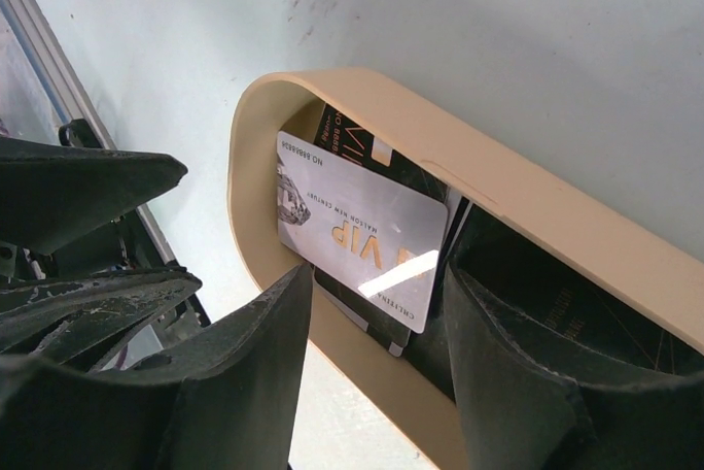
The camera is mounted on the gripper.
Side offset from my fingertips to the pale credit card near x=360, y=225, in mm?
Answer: left: 6 mm
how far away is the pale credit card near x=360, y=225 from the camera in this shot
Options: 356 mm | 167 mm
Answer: 167 mm
